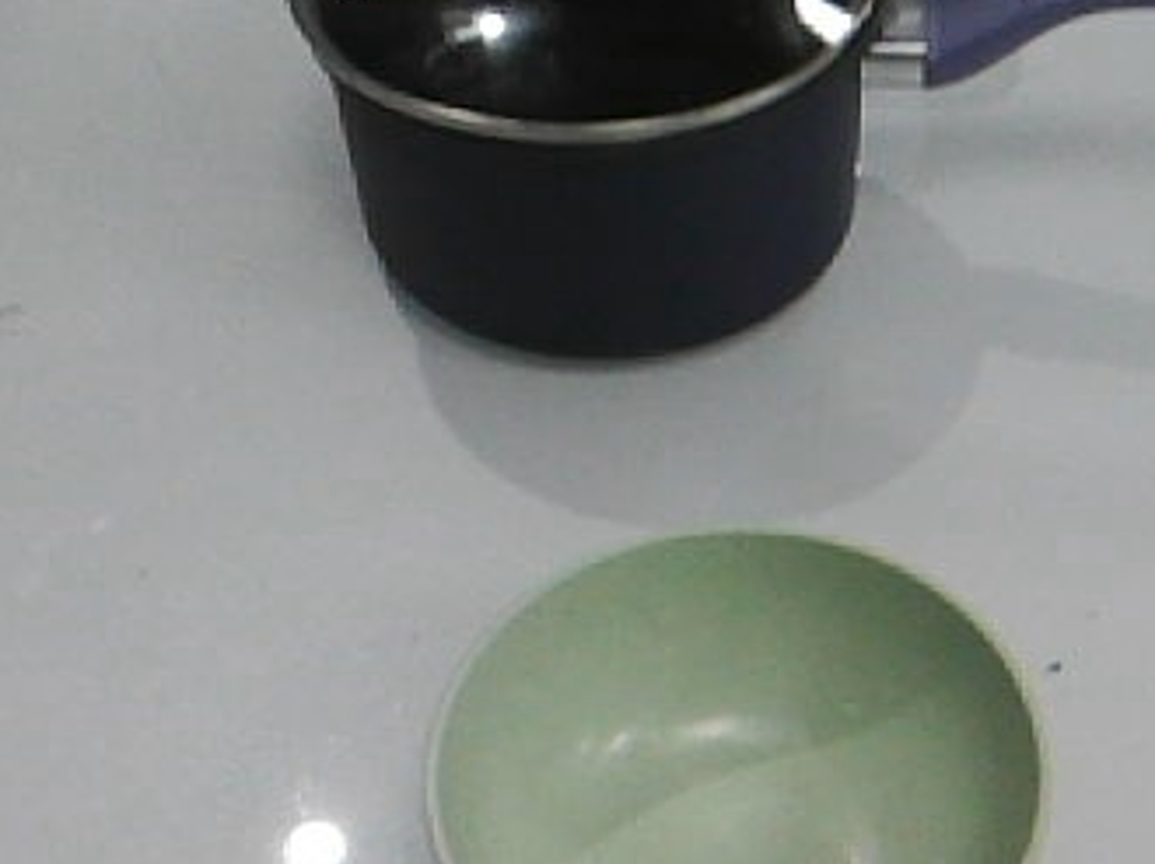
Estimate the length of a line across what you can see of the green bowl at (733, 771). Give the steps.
Physical size ≈ 13.5 cm
Opposite edges: (434, 729), (1036, 821)
Size in pixels = √((1036 - 434)² + (821 - 729)²) = 609 px
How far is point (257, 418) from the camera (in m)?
0.517
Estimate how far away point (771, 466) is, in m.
0.510
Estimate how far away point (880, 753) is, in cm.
43.1
